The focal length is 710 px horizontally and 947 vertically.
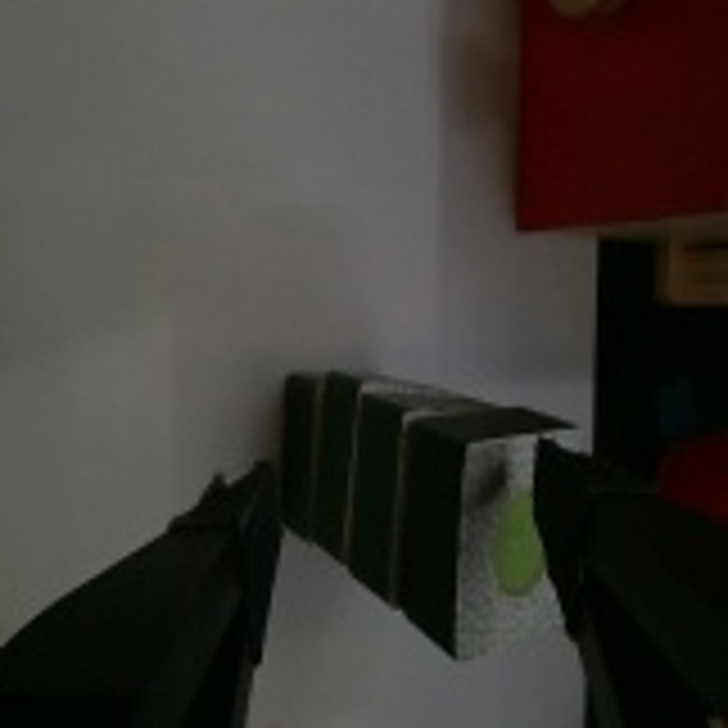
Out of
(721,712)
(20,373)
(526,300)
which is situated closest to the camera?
(721,712)

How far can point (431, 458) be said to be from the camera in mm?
161

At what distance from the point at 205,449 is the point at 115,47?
89mm

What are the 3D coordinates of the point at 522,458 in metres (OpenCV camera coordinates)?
(0.035, 0.016, 0.157)

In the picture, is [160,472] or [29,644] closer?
[29,644]

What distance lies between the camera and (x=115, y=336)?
0.201m

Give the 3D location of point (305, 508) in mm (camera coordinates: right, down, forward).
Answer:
(-18, 33, 215)

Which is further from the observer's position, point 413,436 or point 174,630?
point 413,436

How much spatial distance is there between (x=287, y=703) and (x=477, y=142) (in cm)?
16.4

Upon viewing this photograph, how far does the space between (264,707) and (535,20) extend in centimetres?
20.7

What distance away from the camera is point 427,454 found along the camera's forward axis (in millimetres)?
163

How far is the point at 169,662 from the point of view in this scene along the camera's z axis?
8.2 cm

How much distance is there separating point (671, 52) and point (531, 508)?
0.120m

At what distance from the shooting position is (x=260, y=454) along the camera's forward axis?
0.225m

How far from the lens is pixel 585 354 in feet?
0.974

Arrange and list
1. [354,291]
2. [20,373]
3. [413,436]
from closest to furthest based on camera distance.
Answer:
[413,436]
[20,373]
[354,291]

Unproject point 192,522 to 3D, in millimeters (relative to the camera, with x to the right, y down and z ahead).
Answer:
(-28, 19, 114)

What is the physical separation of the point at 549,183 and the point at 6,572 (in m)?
0.200

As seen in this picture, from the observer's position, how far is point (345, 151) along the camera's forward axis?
23.6 cm

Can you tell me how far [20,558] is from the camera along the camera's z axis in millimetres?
190

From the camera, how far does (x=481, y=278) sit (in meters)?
0.267

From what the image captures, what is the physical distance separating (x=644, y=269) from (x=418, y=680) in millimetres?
168

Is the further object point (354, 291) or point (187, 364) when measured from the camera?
point (354, 291)
